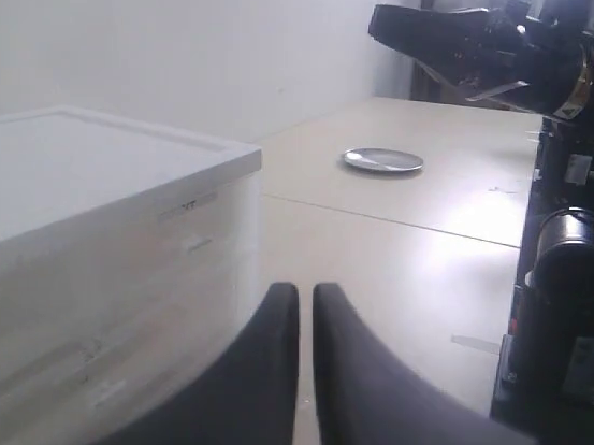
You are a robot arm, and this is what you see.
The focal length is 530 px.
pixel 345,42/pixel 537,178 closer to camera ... pixel 537,178
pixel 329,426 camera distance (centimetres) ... 6
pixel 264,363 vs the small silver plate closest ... pixel 264,363
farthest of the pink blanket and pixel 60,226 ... can't see any pink blanket
